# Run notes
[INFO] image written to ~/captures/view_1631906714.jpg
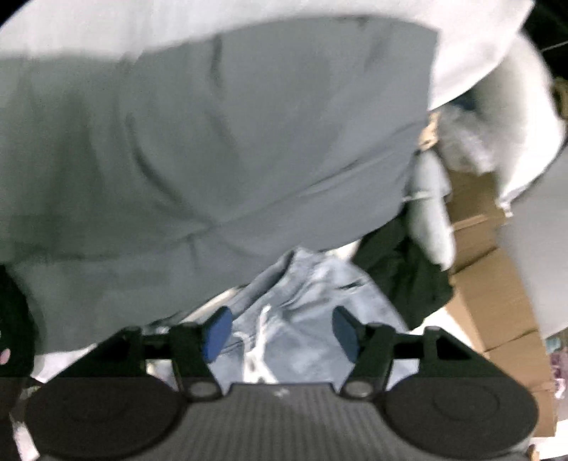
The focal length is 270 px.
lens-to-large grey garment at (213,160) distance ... 23.2 cm
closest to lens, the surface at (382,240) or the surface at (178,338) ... the surface at (178,338)
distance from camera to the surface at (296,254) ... 42.5 cm
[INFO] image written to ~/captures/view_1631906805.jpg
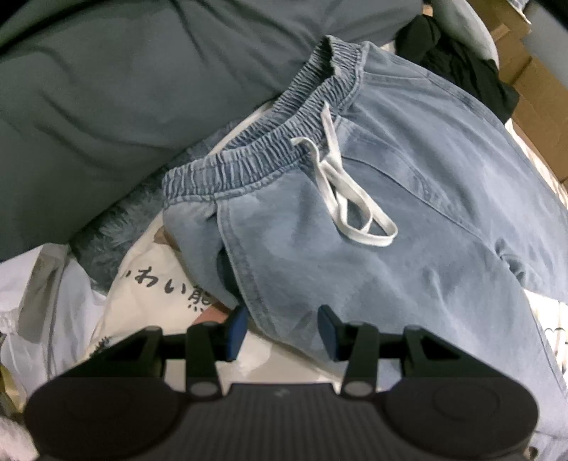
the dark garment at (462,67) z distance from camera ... 28.7 cm
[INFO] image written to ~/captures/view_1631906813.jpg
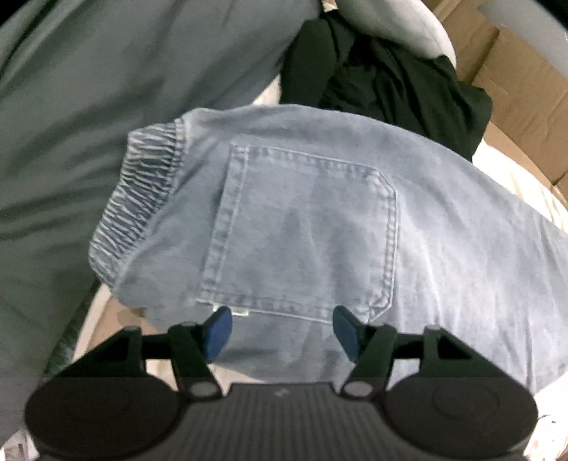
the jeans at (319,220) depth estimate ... 21.2 cm
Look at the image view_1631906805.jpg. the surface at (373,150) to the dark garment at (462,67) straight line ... 29.1 cm
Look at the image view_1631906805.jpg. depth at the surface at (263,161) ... 22.5 cm
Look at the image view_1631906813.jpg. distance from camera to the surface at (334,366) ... 18.9 cm
